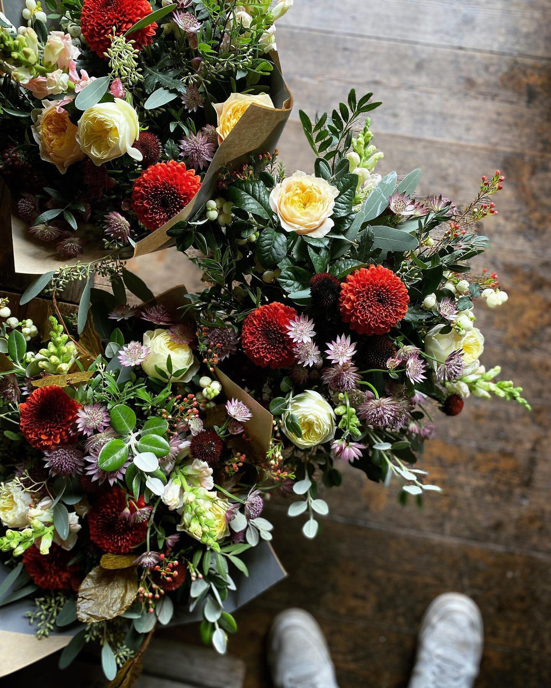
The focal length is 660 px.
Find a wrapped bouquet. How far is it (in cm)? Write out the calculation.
Pixel: (346, 304)
Edge pixels: (302, 115), (401, 497)
Apparent size = √((401 − 302)² + (497 − 115)²) = 395 px
True size ≈ 43.4 cm
Distance from the camera = focal length × true size ÷ apparent size = 660 × 43.4 ÷ 395 = 72.5 cm
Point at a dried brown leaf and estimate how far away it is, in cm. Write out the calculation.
Pixel: (106, 594)
Edge pixels: (76, 614), (136, 572)
Apparent size = √((136 − 76)² + (614 − 572)²) = 73 px
True size ≈ 8.3 cm
Distance from the camera = focal length × true size ÷ apparent size = 660 × 8.3 ÷ 73 = 75.0 cm
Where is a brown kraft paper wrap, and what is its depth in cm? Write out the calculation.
Pixel: (229, 150)
Edge pixels: (14, 270), (291, 106)
Apparent size = √((291 − 14)² + (270 − 106)²) = 322 px
True size ≈ 34.2 cm
Distance from the camera = focal length × true size ÷ apparent size = 660 × 34.2 ÷ 322 = 70.1 cm
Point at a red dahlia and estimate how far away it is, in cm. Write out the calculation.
Pixel: (373, 300)
Edge pixels: (350, 326), (396, 275)
Apparent size = √((396 − 350)² + (326 − 275)²) = 69 px
True size ≈ 7.0 cm
Distance from the camera = focal length × true size ÷ apparent size = 660 × 7.0 ÷ 69 = 67.0 cm
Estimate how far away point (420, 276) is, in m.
0.729
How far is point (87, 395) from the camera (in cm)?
71.2
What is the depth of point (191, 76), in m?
0.730
